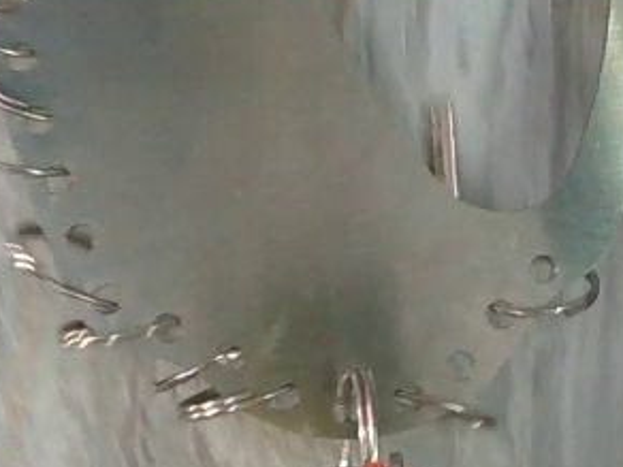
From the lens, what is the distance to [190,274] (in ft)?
0.462

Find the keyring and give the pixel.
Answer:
(363, 419)

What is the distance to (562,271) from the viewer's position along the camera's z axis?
146mm

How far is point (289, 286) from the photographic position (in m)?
0.141

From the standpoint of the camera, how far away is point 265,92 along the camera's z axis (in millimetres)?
142

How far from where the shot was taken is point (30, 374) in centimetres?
14.1

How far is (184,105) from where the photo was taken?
141 millimetres

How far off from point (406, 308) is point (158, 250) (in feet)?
0.140

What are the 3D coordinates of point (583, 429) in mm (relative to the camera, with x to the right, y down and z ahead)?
(49, 35, 145)

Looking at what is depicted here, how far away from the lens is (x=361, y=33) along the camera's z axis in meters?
0.146

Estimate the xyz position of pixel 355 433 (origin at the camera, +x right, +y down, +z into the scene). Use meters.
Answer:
(0.008, 0.034, 0.142)

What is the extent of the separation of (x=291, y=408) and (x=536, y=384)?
0.142 ft

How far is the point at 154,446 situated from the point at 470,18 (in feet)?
0.302

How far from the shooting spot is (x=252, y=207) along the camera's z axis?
0.141m

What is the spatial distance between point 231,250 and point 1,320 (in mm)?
39
